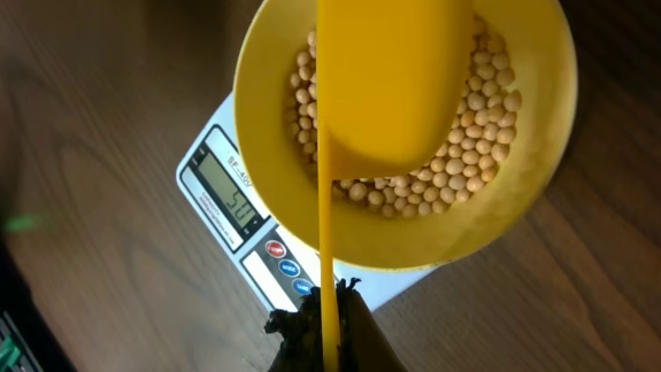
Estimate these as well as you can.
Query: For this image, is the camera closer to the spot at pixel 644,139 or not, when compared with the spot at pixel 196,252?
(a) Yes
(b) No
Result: a
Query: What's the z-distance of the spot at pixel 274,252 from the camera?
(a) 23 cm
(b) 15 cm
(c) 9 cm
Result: a
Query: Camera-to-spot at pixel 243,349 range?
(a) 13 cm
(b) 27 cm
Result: b
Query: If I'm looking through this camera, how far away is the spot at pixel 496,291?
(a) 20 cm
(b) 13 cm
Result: a
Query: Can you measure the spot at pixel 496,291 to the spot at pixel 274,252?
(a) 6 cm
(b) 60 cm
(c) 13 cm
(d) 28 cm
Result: c
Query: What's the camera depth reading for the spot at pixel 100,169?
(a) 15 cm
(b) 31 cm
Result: b
